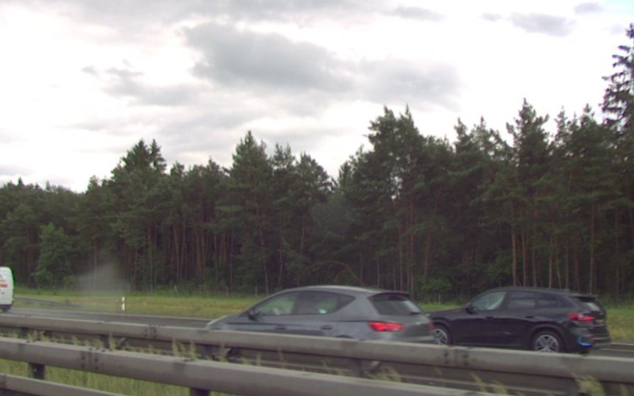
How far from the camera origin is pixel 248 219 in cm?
6419

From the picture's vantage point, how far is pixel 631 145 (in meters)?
49.5

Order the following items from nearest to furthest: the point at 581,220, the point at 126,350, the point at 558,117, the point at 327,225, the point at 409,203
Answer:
1. the point at 126,350
2. the point at 581,220
3. the point at 558,117
4. the point at 409,203
5. the point at 327,225

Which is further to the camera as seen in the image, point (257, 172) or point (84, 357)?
point (257, 172)

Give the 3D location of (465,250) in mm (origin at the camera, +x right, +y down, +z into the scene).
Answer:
(11650, 4120, 57998)

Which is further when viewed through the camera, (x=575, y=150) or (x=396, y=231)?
(x=396, y=231)

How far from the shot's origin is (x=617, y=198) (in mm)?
47413

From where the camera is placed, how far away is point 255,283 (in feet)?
221

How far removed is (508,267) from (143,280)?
41169mm

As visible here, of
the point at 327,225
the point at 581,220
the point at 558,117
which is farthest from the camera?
the point at 327,225

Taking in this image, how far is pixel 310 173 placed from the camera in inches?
2512

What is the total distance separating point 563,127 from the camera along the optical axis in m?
52.2

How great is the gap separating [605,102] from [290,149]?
88.7 ft

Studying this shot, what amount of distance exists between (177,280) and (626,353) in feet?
230

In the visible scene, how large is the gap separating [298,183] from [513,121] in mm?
21548

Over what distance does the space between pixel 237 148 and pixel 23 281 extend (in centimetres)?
3091

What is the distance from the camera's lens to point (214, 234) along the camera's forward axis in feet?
255

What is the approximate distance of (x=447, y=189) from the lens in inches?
2087

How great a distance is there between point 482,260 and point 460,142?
46.3 ft

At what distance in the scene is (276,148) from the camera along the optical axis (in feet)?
224

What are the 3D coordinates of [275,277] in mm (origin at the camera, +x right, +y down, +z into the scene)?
(-4358, 8034, 75671)

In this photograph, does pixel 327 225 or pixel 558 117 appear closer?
pixel 558 117

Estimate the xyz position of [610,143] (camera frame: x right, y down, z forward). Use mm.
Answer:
(19852, -3508, 50860)
